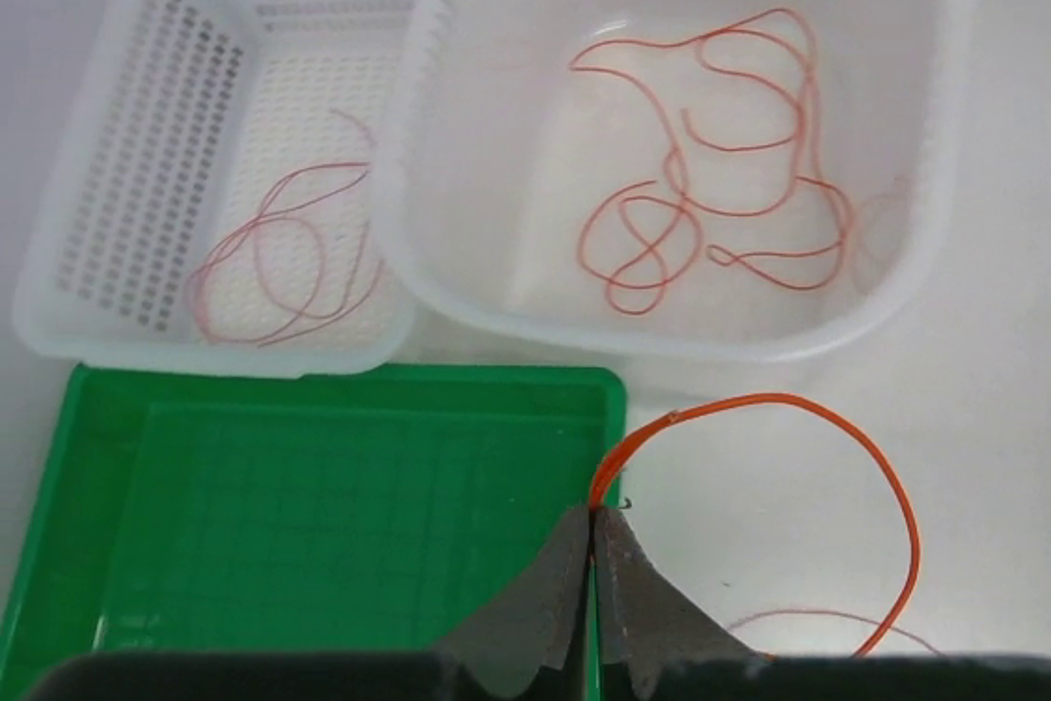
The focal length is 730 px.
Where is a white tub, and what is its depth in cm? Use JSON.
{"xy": [941, 224], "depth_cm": 32.5}
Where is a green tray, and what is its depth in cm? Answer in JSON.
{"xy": [282, 541], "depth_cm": 49.7}
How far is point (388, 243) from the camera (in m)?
0.370
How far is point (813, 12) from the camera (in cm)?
50.7
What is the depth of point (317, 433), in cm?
51.3
